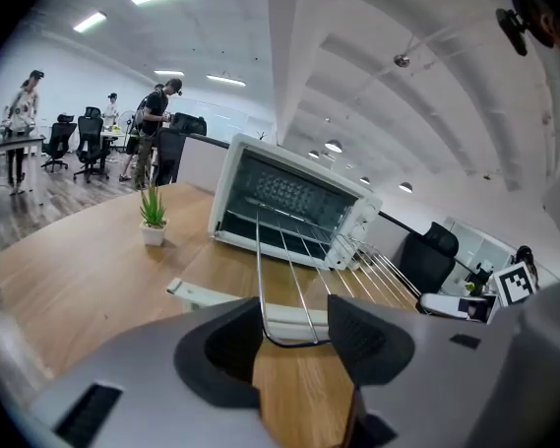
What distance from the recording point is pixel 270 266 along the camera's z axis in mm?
370

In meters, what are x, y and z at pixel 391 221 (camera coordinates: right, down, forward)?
(0.710, -0.020, 0.804)

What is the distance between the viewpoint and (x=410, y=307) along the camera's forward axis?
379 mm

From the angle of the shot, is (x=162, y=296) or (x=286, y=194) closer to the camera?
(x=162, y=296)

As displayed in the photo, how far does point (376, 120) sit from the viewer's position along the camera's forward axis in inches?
120.88

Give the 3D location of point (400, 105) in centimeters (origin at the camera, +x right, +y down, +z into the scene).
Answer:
(260.0, -266.5, 215.1)

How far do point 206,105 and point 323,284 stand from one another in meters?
5.81

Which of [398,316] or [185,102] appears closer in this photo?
[398,316]

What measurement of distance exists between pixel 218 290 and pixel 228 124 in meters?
5.26

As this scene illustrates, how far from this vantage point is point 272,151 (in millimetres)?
298

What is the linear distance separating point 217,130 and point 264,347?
538.4 cm

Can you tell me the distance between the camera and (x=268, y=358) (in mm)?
165

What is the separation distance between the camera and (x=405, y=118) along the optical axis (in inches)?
93.26

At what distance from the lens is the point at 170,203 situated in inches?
18.33

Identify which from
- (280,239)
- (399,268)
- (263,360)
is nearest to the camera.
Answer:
(263,360)

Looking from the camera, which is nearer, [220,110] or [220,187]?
[220,187]

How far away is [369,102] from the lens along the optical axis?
8.593ft

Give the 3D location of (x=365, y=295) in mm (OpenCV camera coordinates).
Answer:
(257, 221, 382)

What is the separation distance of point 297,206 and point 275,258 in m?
0.28

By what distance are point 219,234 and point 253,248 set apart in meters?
0.09

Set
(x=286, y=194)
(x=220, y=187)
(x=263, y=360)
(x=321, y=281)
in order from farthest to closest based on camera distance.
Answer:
1. (x=286, y=194)
2. (x=321, y=281)
3. (x=220, y=187)
4. (x=263, y=360)

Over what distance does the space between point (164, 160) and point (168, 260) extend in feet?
4.42

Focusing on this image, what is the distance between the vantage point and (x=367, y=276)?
1.663ft
